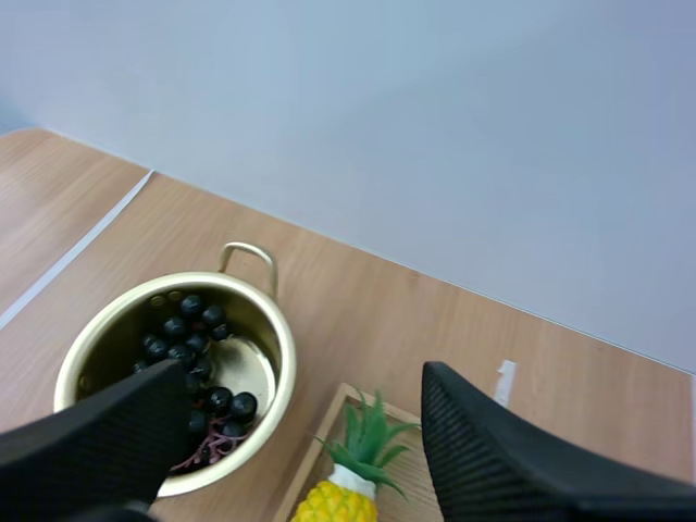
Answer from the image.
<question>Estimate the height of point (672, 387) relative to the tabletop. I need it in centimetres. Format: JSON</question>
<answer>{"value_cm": 0.0}</answer>
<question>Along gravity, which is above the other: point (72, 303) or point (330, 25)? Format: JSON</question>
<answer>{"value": "point (330, 25)"}</answer>
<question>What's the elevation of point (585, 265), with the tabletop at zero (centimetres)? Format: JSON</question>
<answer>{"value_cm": 8.9}</answer>
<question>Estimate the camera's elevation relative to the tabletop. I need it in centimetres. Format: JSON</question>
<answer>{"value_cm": 35.8}</answer>
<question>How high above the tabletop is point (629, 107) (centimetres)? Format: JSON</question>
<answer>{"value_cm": 22.0}</answer>
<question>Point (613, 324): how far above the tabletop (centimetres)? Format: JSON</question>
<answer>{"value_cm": 3.4}</answer>
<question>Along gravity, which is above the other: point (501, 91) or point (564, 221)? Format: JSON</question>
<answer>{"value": "point (501, 91)"}</answer>
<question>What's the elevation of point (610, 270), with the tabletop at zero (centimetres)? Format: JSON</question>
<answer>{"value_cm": 9.4}</answer>
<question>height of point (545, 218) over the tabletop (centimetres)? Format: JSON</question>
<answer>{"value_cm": 11.9}</answer>
